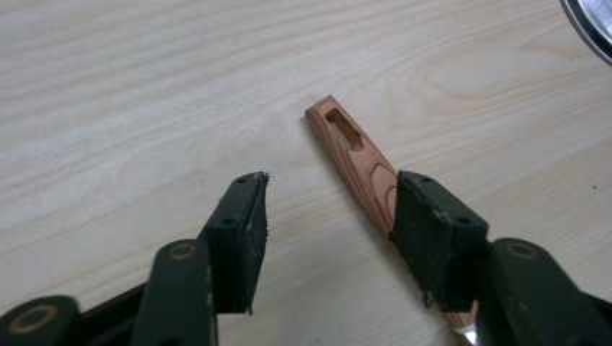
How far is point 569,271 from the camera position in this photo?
0.556 ft

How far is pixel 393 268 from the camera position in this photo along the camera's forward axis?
0.490 feet

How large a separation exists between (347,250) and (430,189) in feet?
0.224

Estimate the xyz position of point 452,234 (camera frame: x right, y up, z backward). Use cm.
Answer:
(3.4, -1.4, -7.0)

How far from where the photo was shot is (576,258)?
0.171 m

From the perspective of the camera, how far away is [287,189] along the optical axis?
0.472ft

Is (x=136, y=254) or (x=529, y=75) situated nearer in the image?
(x=136, y=254)

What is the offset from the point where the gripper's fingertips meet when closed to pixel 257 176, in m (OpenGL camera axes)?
(-0.026, 0.005, 0.011)

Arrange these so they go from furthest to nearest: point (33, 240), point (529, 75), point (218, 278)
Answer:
point (529, 75) > point (33, 240) > point (218, 278)

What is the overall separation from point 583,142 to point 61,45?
0.901 feet

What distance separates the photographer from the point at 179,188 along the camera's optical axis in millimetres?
134

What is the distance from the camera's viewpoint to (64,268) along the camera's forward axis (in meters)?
0.121

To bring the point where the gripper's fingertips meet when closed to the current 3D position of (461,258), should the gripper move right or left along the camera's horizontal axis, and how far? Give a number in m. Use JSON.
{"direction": "right", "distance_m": 0.026}

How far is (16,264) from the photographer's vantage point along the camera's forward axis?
0.118 meters

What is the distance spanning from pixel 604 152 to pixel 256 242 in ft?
0.713

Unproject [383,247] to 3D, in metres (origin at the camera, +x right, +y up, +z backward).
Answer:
(0.038, -0.036, -0.150)

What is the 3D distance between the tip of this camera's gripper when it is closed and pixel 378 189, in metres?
0.040

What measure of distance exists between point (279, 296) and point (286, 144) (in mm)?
68

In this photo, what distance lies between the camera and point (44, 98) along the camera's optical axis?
12.7cm

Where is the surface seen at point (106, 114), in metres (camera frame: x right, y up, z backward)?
(-0.084, 0.024, -0.131)

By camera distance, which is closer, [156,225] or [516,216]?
[156,225]

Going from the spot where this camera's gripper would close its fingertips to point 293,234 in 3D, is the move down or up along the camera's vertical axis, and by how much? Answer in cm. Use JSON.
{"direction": "down", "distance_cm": 2.1}

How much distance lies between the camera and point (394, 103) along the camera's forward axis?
16.0 centimetres

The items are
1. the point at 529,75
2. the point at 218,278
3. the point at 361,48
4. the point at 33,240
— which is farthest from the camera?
the point at 529,75

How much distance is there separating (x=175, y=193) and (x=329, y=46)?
0.102m

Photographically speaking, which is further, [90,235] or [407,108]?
[407,108]

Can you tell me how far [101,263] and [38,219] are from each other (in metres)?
0.029
